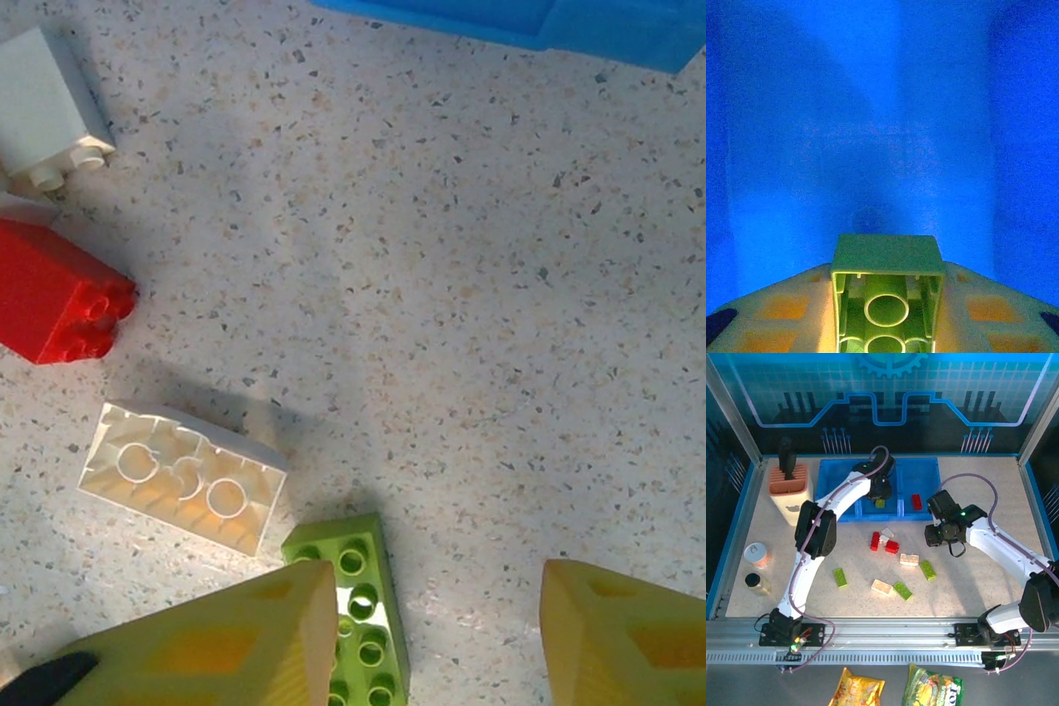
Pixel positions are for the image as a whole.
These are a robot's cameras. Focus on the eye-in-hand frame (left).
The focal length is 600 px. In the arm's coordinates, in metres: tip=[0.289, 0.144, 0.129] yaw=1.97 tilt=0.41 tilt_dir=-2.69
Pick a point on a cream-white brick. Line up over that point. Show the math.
Cream-white brick: pixel (186, 477)
Going straight down, the gripper lands at: (444, 451)
Gap right in the picture ≈ -0.084 m
Gap up in the picture ≈ -0.005 m
Picture right, in the arm's axes = (cos(yaw), sin(yaw)) = (cos(1.97), sin(1.97)) = (-0.389, 0.921)
Picture up, in the arm's axes = (-sin(yaw), cos(yaw)) = (-0.921, -0.389)
Move = gap right · picture right + gap up · picture up = -0.084 · (-0.389, 0.921) + (-0.005) · (-0.921, -0.389) = (0.037, -0.075) m
Goal = tip + move = (0.289, 0.144) + (0.037, -0.075) = (0.326, 0.069) m
Length of the move = √(0.037² + (-0.075)²) = 0.084 m
Lined up already (within 0.02 m)? 0.084 ≥ 0.02, so no
